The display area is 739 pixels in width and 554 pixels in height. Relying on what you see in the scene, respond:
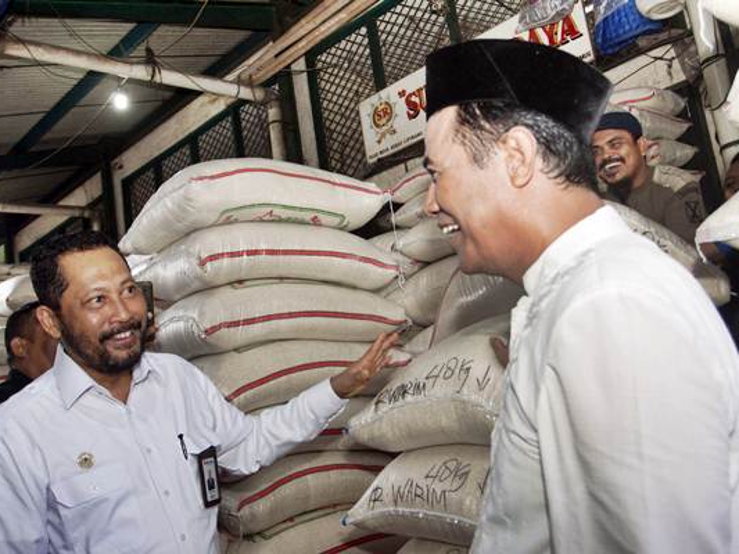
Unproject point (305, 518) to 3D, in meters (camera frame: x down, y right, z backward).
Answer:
(0.86, -0.23, -2.36)

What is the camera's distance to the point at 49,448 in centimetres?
155

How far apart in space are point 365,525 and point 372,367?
48 centimetres

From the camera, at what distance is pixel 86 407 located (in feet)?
5.43

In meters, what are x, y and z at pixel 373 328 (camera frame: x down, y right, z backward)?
(0.22, 0.02, -2.79)

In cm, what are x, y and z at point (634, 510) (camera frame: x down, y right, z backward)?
(22, 25, -63)

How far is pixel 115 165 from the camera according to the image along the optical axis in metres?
6.77

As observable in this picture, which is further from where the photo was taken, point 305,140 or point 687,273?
point 305,140

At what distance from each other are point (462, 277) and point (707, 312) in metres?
1.59

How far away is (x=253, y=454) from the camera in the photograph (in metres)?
2.01

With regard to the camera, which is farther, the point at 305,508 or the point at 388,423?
the point at 305,508

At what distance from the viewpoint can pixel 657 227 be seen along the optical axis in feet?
5.91

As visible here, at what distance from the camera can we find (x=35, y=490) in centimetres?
150

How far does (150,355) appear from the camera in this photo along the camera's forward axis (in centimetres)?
191

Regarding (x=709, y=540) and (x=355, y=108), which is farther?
(x=355, y=108)

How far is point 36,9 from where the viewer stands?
3.80 metres

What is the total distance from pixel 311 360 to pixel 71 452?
1118 mm

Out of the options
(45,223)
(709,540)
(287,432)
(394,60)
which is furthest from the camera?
(45,223)

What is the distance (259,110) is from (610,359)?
4786mm

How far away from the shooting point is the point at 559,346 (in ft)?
2.27

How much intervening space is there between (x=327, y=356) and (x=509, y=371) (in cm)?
186

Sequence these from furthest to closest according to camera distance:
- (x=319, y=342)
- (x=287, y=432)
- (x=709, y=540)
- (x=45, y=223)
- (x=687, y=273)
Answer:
(x=45, y=223) > (x=319, y=342) > (x=287, y=432) > (x=687, y=273) > (x=709, y=540)

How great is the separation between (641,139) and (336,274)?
128cm
